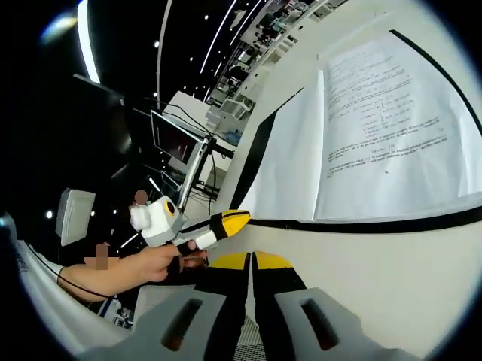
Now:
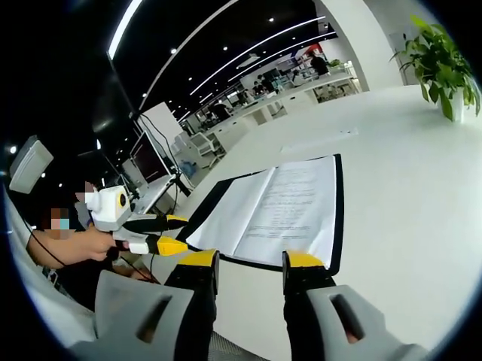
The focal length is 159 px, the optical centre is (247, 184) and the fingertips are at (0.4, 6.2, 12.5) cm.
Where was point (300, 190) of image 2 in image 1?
[381, 73]
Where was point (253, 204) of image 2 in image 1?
[317, 121]
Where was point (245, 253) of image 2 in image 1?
[341, 207]
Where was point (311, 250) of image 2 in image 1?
[468, 159]
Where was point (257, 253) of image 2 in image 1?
[361, 201]
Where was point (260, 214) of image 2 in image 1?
[337, 129]
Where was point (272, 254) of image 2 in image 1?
[394, 195]
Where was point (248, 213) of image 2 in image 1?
[315, 136]
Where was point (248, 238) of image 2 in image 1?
[334, 177]
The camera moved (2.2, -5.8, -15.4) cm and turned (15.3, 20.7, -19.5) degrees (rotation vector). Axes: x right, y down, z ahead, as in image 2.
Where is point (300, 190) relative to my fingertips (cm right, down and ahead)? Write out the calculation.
Same point in image 1: (381, 73)
Lens distortion: too large to triangulate
Depth ~ 33.8 cm
Right of the camera ~ 11.8 cm
Down from the camera ~ 1.4 cm
Offset = (right, down, depth) - fingertips = (11.8, 1.4, 33.8) - (0.4, 6.2, 12.5) = (11.4, -4.8, 21.3) cm
If I closed now, would that point be between the fingertips? no
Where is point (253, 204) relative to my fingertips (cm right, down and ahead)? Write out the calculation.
Same point in image 1: (317, 121)
Lens distortion: too large to triangulate
Depth ~ 39.1 cm
Right of the camera ~ 1.5 cm
Down from the camera ~ 5.2 cm
Offset = (right, down, depth) - fingertips = (1.5, 5.2, 39.1) - (0.4, 6.2, 12.5) = (1.1, -1.0, 26.6) cm
If I closed now, would that point be between the fingertips? no
